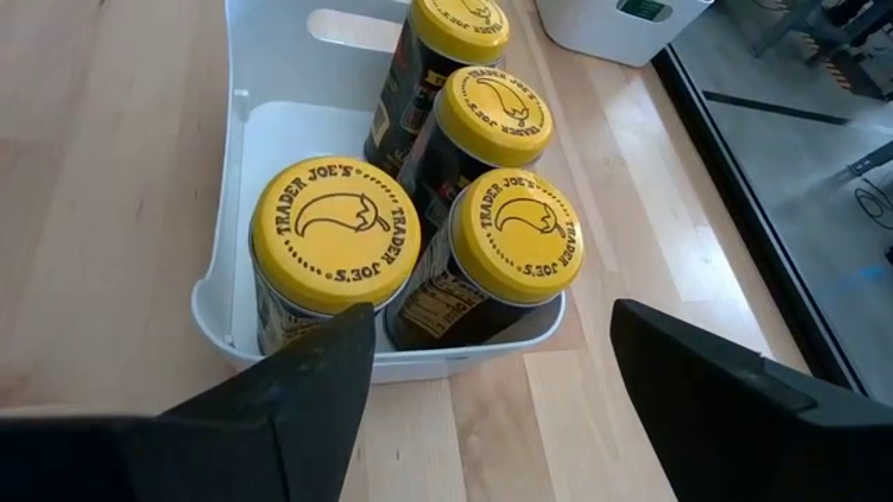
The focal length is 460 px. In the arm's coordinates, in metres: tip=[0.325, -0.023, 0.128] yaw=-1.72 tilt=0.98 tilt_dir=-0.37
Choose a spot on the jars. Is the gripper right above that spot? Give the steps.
Jars: pixel (487, 222)
Where the gripper would land: (380, 436)
Offset right in the picture ≈ 0.008 m
Offset up in the picture ≈ 0.046 m
Picture right, in the arm's axes = (cos(yaw), sin(yaw)) = (cos(-1.72), sin(-1.72)) = (-0.149, -0.989)
Picture up, in the arm's axes = (-sin(yaw), cos(yaw)) = (0.989, -0.149)
Move = offset right · picture right + offset up · picture up = 0.008 · (-0.149, -0.989) + 0.046 · (0.989, -0.149) = (0.044, -0.015) m
New position = tip + move = (0.325, -0.023) + (0.044, -0.015) = (0.369, -0.038) m
Distance to move = √(0.044² + (-0.015)²) = 0.046 m
Lined up (within 0.02 m)? 0.046 ≥ 0.02, so no
